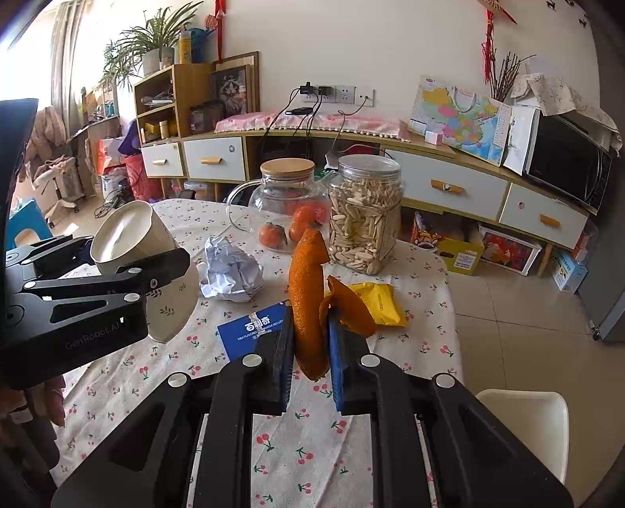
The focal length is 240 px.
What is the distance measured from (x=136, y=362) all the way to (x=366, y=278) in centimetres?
32.3

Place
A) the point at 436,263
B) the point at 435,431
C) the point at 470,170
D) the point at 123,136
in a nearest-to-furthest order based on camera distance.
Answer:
1. the point at 435,431
2. the point at 436,263
3. the point at 470,170
4. the point at 123,136

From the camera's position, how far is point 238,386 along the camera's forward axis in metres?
0.06

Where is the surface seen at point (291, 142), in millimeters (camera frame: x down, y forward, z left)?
(-447, 903, 83)

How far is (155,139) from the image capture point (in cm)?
108.1

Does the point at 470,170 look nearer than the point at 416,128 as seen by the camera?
Yes

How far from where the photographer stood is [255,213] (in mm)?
377

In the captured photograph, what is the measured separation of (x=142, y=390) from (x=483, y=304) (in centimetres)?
91.3

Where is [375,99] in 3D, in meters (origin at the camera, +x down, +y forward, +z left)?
(-0.669, 0.879, -0.271)

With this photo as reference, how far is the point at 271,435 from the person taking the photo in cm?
16.9

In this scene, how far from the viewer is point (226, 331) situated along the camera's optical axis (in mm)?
243

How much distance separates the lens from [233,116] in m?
1.03

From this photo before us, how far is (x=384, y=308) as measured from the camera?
27.2cm

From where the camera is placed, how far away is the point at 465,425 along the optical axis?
0.155 feet

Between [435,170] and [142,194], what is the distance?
1.69m

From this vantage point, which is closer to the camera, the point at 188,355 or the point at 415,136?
the point at 188,355

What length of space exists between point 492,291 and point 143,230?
0.99 metres

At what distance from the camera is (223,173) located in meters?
1.01

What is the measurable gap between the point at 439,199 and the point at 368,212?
2.033ft

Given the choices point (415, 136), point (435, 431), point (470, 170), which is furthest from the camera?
point (415, 136)

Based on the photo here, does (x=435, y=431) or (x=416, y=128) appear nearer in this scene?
(x=435, y=431)

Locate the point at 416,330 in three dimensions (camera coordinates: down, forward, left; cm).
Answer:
(9.1, 26.3, -12.4)

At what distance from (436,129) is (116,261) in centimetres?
104.6
